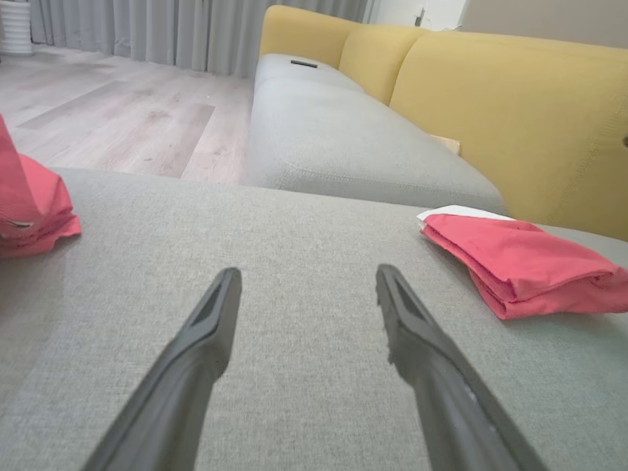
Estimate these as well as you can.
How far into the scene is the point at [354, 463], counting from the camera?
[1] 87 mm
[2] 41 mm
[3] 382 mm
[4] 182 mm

4

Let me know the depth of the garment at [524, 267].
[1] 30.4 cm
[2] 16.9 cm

1

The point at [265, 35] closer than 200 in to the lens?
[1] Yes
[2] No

1

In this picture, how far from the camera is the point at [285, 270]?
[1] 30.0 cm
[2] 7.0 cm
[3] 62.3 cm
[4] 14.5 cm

1

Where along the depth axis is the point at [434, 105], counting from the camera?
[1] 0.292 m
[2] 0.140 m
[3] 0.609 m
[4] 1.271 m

4

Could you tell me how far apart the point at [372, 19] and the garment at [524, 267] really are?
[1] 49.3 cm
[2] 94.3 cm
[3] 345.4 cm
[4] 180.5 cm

3

